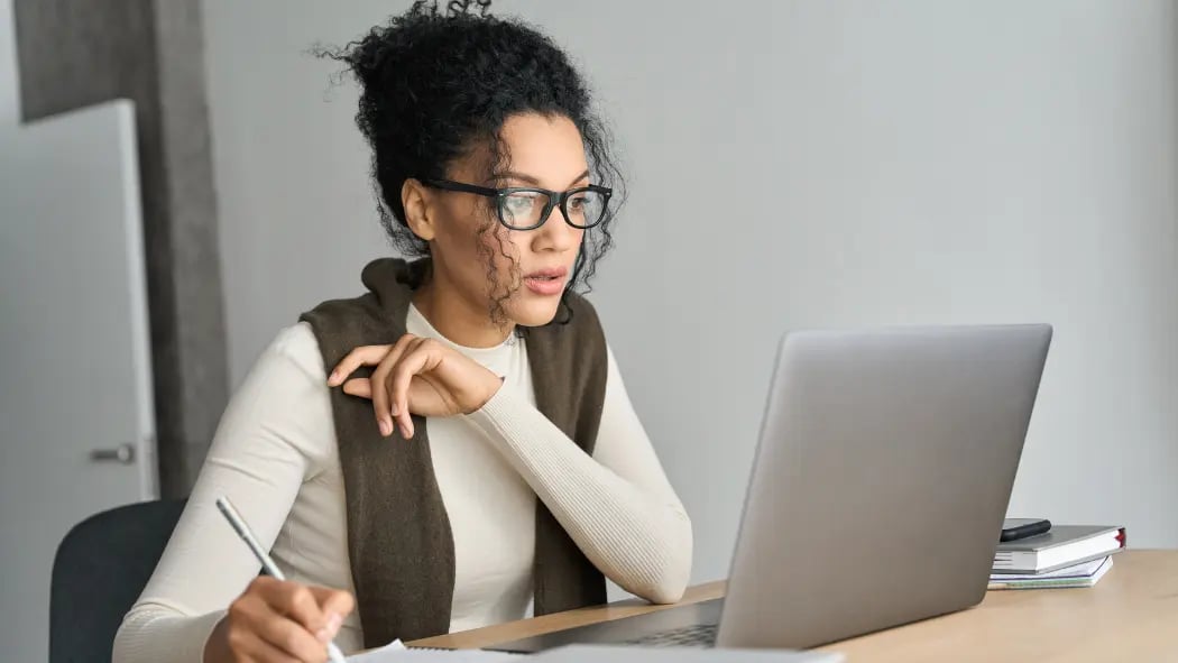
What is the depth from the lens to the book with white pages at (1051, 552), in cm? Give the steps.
Edge pixels: (991, 565), (1125, 530)
Actual size parallel to the image plane ~ 14.4 cm
Size in pixels = sqrt((1125 - 991)**2 + (565 - 530)**2) = 138 px
Focal length ~ 1350 px
Distance = focal length * actual size / size in pixels = 1350 * 14.4 / 138 = 140.9 cm
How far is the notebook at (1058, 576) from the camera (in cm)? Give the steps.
Edge pixels: (987, 588), (1110, 568)
Actual size parallel to the image plane ~ 12.7 cm
Size in pixels = sqrt((1110 - 987)**2 + (588 - 568)**2) = 125 px
Distance = focal length * actual size / size in pixels = 1350 * 12.7 / 125 = 137.2 cm
